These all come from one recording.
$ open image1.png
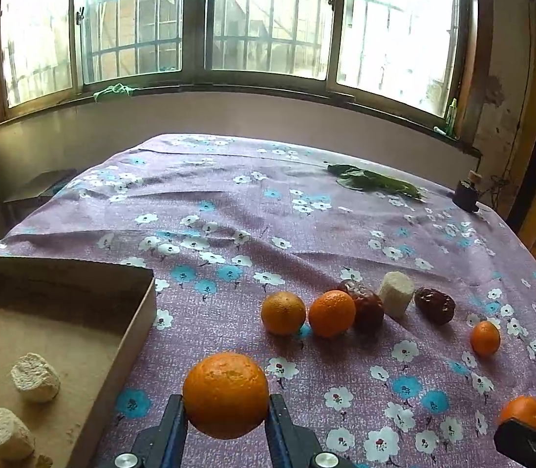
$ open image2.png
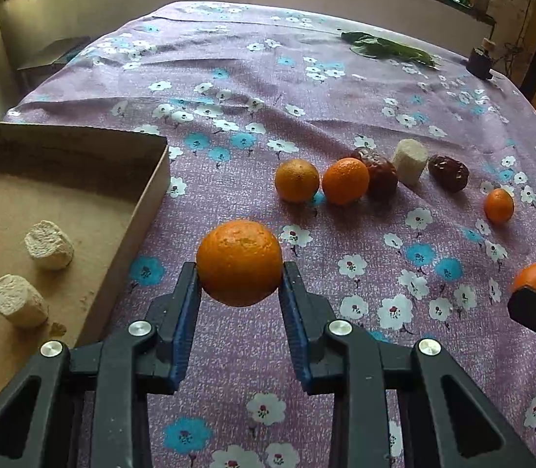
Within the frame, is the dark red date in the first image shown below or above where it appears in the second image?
below
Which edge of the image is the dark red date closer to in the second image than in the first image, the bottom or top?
top
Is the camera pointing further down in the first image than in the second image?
no
